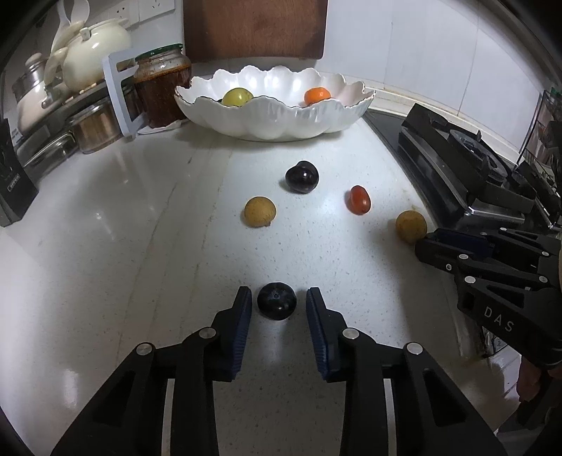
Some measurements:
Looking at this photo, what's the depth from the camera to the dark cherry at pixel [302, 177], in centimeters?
17.4 centimeters
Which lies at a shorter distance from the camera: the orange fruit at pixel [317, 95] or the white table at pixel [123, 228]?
the white table
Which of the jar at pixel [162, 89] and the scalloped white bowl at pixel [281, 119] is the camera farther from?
the jar
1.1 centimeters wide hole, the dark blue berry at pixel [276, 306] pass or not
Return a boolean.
false
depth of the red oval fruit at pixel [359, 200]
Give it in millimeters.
168 millimeters
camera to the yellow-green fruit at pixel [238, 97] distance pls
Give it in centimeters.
24.3 centimeters
